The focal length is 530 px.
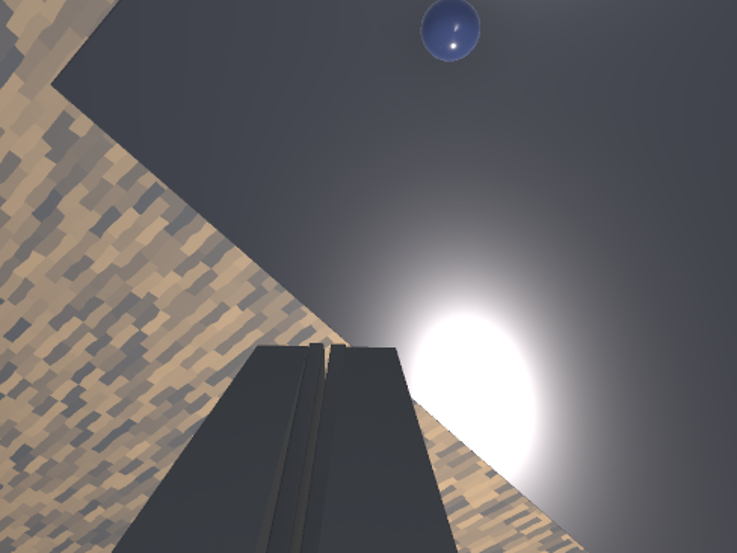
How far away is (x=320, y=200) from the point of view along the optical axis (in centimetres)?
43.2

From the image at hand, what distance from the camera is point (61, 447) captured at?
148.8 cm

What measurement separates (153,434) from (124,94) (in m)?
1.25

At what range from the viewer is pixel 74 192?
3.588 feet

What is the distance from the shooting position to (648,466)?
1.919 feet

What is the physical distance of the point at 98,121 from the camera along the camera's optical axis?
405mm

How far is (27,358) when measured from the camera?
132.8 centimetres

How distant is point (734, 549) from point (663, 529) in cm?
10.5

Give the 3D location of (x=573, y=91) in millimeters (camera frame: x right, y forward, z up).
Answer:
(152, 379, 138)

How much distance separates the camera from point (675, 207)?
42.4 cm

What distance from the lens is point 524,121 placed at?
1.286 feet

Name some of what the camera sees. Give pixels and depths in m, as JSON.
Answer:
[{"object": "ball", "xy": [450, 29], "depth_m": 0.324}]

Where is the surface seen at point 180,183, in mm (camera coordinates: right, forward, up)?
(-151, 429, 76)
